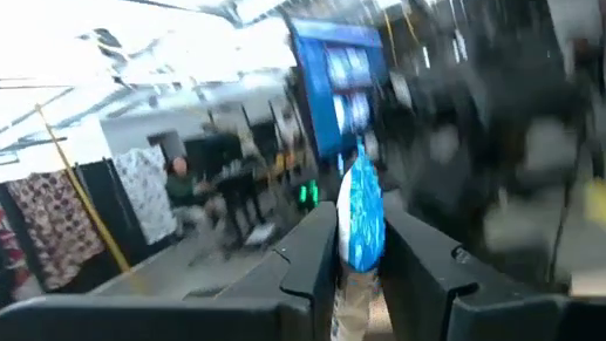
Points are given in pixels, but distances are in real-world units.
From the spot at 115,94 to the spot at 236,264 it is 2.63 metres.
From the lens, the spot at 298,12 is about 5.11 metres away.
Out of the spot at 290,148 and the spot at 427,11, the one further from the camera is the spot at 290,148.
